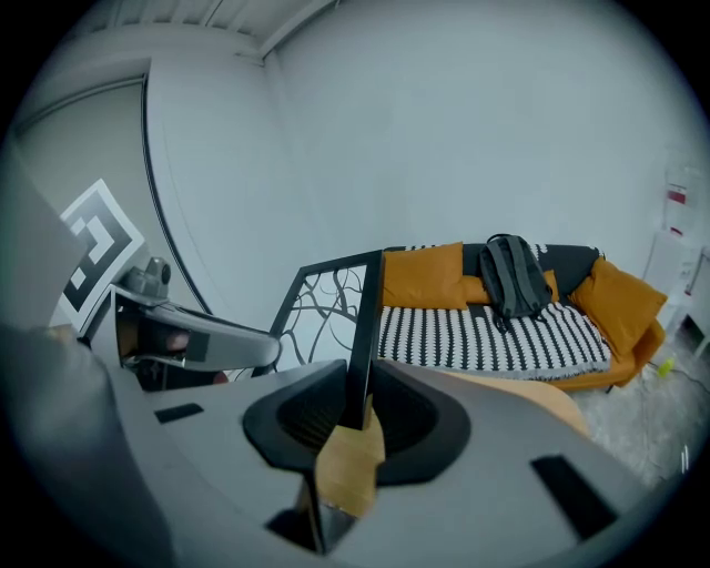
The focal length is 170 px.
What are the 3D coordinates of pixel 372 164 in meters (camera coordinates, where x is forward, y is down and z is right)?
(0.969, -0.770, 0.099)

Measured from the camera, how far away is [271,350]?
11.9 cm

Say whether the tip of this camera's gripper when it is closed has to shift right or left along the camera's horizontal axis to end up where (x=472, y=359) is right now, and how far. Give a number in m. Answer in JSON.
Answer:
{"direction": "right", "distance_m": 0.480}

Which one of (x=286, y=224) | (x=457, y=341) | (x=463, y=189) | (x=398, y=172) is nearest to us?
(x=457, y=341)

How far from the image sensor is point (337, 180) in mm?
1137

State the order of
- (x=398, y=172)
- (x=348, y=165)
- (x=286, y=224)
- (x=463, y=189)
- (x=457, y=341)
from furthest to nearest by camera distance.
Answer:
(x=286, y=224), (x=348, y=165), (x=398, y=172), (x=463, y=189), (x=457, y=341)

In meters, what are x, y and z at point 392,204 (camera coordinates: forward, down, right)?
(1.042, -0.511, 0.232)

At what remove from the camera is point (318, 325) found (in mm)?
133

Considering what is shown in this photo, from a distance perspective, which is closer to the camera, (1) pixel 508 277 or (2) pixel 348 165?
(1) pixel 508 277

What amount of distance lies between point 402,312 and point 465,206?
726 millimetres

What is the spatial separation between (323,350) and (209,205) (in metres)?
1.272

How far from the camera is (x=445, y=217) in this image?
0.918 meters

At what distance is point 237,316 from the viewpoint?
1.048m

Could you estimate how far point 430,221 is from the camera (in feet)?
3.189

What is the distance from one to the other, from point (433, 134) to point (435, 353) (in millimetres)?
1145

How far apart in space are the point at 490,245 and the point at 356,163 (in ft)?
3.238

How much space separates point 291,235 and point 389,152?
97.1 cm

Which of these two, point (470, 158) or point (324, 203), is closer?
point (470, 158)

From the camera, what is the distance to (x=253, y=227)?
1.074 m

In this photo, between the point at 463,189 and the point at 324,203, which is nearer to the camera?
the point at 463,189

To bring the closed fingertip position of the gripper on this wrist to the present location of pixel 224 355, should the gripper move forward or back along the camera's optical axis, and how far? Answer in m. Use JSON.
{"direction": "back", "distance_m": 0.018}

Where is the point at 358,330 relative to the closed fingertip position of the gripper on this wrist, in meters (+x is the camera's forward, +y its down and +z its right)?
(0.016, -0.017, 0.008)

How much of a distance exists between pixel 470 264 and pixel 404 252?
0.414m

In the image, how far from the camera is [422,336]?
29.78 inches

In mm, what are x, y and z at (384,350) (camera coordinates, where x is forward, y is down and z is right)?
(761, 328, 130)

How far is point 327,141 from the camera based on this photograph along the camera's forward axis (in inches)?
39.81

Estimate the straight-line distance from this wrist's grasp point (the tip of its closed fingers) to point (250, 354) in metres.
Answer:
0.071
